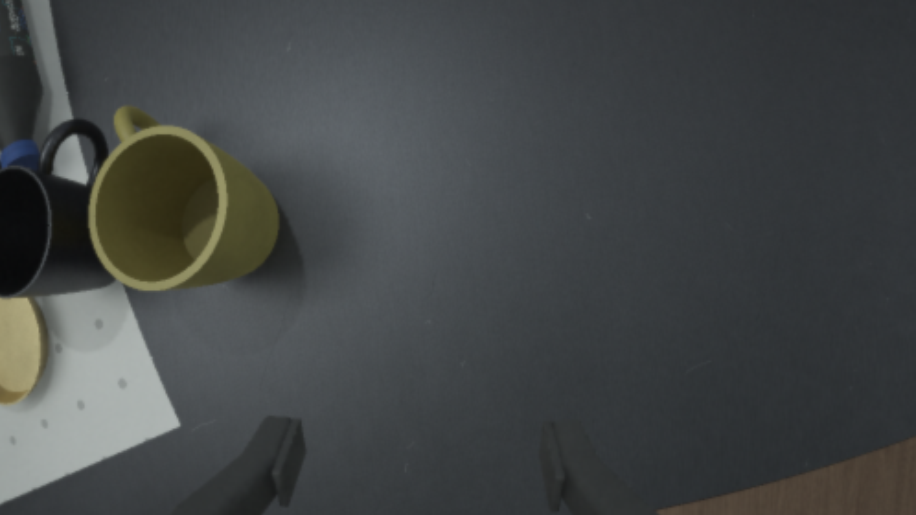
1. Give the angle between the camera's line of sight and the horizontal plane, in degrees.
88
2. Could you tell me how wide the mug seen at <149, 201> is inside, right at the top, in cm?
7
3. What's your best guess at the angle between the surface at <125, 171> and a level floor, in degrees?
89
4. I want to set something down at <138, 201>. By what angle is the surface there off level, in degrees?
88
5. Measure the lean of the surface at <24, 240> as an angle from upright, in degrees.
2
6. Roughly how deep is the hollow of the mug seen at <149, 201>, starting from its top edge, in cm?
9
